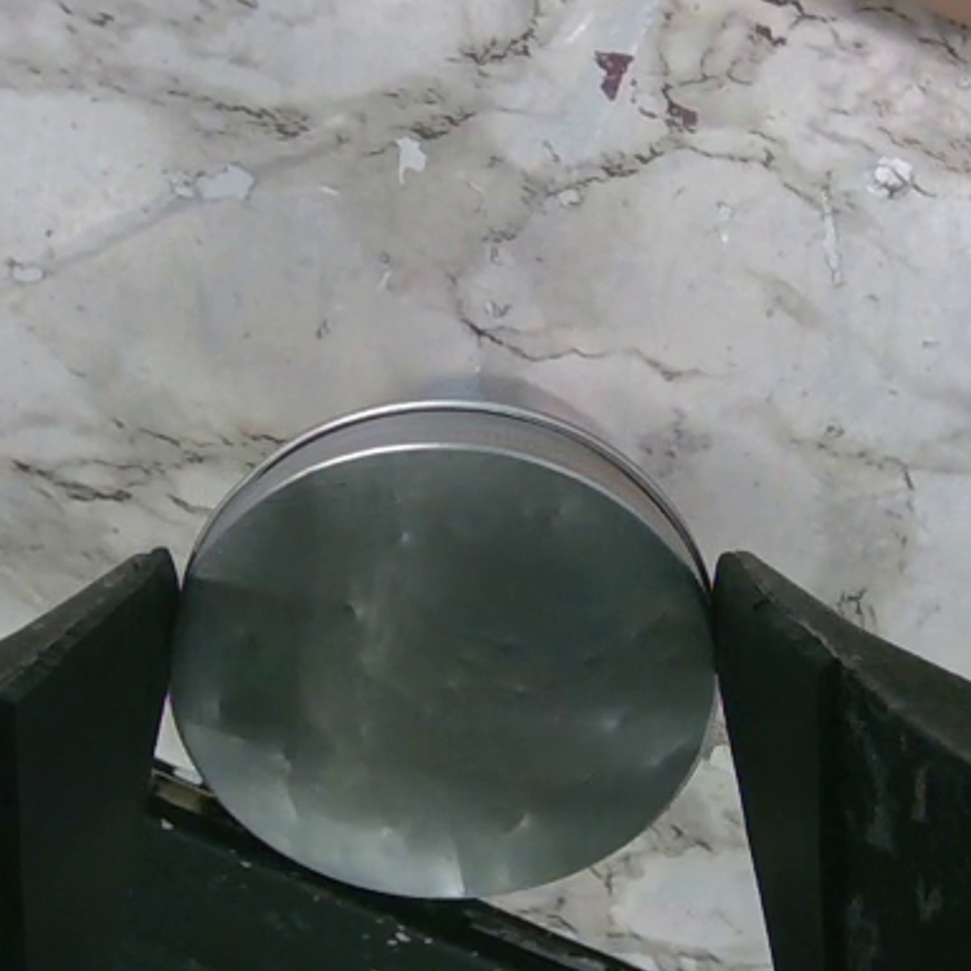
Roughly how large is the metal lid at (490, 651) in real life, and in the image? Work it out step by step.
Real size ≈ 7.4 cm
Edge pixels: (175, 651), (709, 651)
Apparent size = 709 - 175 = 534 px
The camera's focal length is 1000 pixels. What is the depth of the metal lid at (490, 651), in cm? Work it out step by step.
Distance from the camera = focal length × real size / apparent size = 1000 × 7.4 / 534 = 13.9 cm
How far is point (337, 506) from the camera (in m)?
0.129
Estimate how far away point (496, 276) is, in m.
0.220
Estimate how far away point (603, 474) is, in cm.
13.3
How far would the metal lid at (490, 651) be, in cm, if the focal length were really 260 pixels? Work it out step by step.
Distance from the camera = focal length × real size / apparent size = 260 × 7.4 / 534 = 3.6 cm
